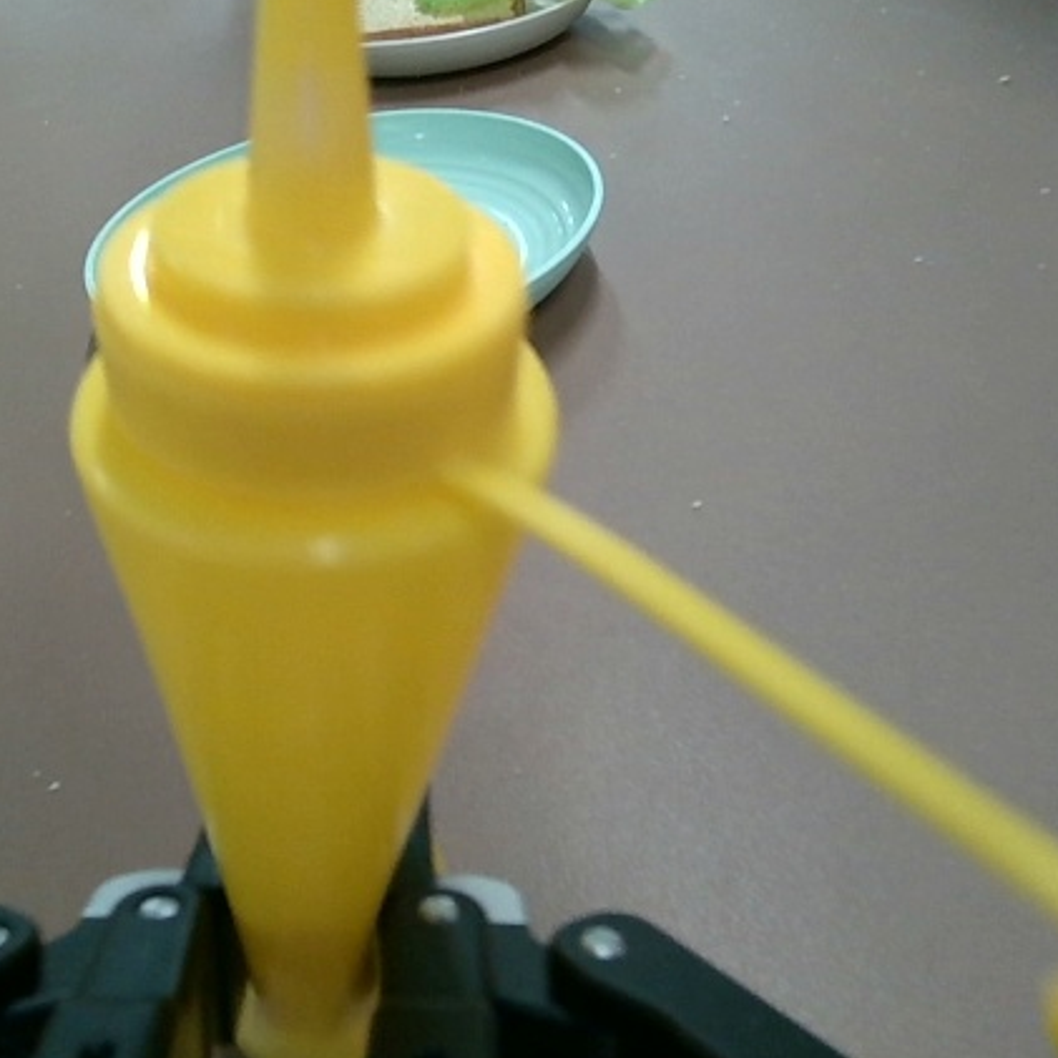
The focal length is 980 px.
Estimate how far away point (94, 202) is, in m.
0.487
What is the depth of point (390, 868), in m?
0.117
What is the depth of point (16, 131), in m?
0.593
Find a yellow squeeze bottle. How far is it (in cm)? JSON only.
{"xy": [312, 317], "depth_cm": 6.9}
